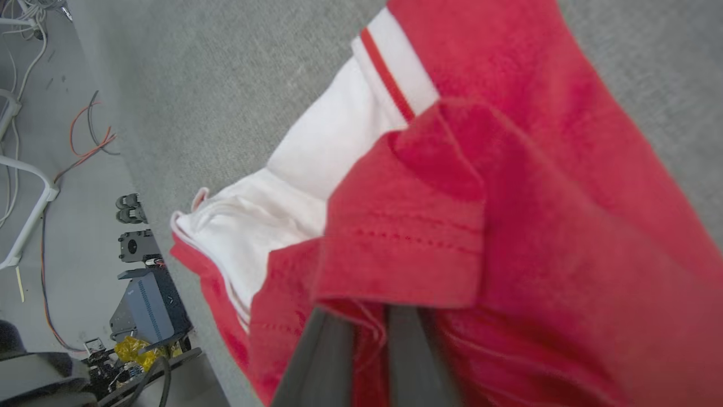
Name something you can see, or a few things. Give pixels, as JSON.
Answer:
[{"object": "garment", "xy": [536, 198]}]

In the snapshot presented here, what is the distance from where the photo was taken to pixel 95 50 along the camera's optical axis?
8.12 inches

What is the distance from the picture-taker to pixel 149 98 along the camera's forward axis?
0.172 meters

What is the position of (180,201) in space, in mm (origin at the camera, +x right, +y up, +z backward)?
(-107, 1, -166)

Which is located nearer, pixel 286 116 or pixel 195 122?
pixel 286 116

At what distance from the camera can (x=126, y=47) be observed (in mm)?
183

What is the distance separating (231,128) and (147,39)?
10.0cm

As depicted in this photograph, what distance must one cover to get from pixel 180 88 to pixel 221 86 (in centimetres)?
3.5

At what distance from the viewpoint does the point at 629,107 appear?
0.079 meters

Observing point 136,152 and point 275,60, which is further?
point 136,152

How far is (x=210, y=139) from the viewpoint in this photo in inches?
5.79

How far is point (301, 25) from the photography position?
0.395 ft

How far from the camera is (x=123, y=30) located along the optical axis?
18.3cm

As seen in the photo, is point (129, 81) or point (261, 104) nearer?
point (261, 104)

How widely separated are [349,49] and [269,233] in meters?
0.084

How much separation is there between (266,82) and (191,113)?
0.055 meters

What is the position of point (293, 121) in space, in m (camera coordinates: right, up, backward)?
(-0.029, 0.036, -0.124)

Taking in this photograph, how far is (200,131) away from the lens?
15.0 centimetres
